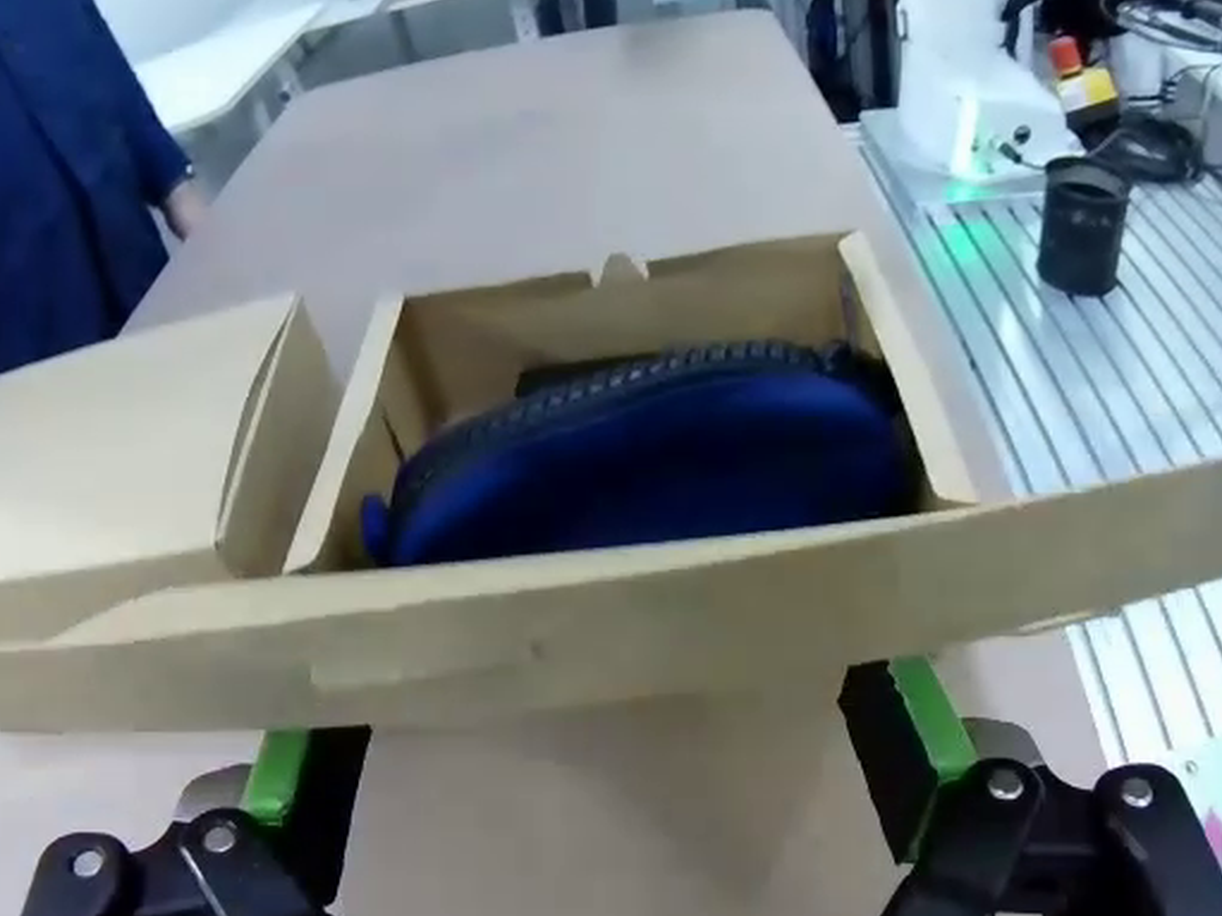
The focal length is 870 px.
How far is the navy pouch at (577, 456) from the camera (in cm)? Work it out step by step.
Real size ~ 19.9 cm
Opposite edges: (398, 476), (904, 420)
Size in pixels = sqrt((904 - 398)**2 + (476 - 420)**2) = 509 px
Depth = focal length * real size / size in pixels = 870 * 19.9 / 509 = 34.0 cm
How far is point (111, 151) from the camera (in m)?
0.704
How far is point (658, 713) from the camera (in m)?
0.332
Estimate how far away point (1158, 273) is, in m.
0.665
